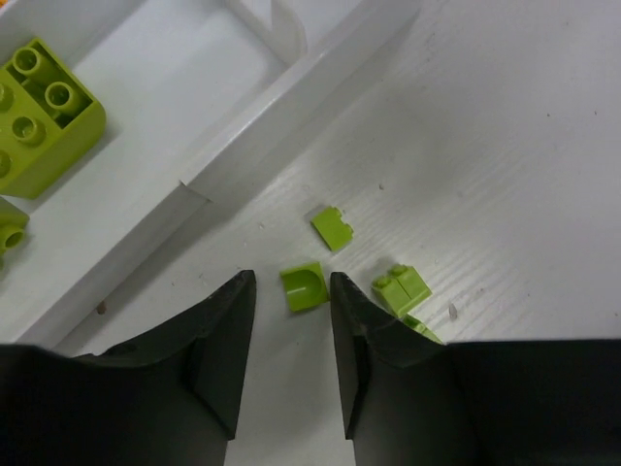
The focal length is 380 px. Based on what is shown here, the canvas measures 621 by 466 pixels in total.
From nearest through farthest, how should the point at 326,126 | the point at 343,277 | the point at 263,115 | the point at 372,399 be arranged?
1. the point at 372,399
2. the point at 263,115
3. the point at 343,277
4. the point at 326,126

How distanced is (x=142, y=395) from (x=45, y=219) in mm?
131

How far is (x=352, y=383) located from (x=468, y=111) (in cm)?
12.6

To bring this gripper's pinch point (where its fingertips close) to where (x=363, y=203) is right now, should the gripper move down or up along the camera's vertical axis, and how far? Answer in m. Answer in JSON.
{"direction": "up", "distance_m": 0.031}

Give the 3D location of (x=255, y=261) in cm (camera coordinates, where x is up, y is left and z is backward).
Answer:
(-0.9, 2.3, -15.5)

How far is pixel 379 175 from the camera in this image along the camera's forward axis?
159 mm

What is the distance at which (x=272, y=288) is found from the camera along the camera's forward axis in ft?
0.509

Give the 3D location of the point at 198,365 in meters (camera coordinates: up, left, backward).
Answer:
(-0.025, 0.023, -0.075)

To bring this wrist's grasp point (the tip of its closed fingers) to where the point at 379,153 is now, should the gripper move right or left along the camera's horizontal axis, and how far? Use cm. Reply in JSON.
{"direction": "right", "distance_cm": 3.4}

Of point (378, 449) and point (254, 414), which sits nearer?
point (378, 449)

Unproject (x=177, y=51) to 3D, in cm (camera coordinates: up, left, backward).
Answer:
(7.6, 5.5, -15.3)

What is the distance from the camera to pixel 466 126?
0.161 metres

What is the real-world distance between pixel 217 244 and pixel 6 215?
0.248 ft

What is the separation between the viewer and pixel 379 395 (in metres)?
0.060

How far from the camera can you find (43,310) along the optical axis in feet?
0.377

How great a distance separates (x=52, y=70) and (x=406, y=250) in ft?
0.483

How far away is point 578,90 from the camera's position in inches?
6.44

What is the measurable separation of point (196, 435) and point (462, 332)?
120 mm

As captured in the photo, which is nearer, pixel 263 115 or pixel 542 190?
pixel 263 115

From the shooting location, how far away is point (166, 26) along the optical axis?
0.501ft

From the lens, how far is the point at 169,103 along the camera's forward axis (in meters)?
0.152

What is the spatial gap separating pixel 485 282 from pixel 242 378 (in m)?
0.106

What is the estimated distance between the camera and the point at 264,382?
154mm

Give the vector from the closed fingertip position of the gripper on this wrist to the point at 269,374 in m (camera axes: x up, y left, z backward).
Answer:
(-0.039, 0.012, -0.005)

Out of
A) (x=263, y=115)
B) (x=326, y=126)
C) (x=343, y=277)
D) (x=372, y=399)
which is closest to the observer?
(x=372, y=399)

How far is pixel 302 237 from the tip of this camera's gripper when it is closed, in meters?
0.018
